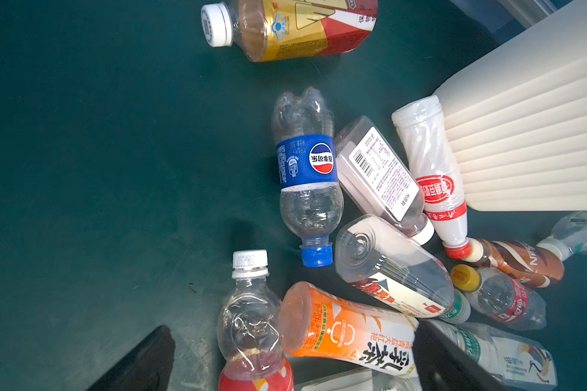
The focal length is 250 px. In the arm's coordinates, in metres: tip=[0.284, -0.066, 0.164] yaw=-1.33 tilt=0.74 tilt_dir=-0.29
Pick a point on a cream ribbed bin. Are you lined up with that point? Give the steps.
Cream ribbed bin: pixel (554, 132)
Going straight down, the gripper lands at: (218, 274)
Offset right in the picture ≈ 0.306 m
Offset up in the picture ≈ 0.129 m
Picture right, in the arm's axes = (cos(yaw), sin(yaw)) = (cos(-1.33), sin(-1.33)) = (0.238, -0.971)
Picture up, in the arm's axes = (-sin(yaw), cos(yaw)) = (0.971, 0.238)
Move = offset right * picture right + offset up * picture up = 0.306 * (0.238, -0.971) + 0.129 * (0.971, 0.238) = (0.198, -0.266) m
Target = tip + move = (0.284, -0.066) + (0.198, -0.266) = (0.482, -0.332) m
Distance to move = sqrt(0.198^2 + (-0.266)^2) = 0.332 m
Lined up (within 0.02 m)? 0.332 >= 0.02, so no
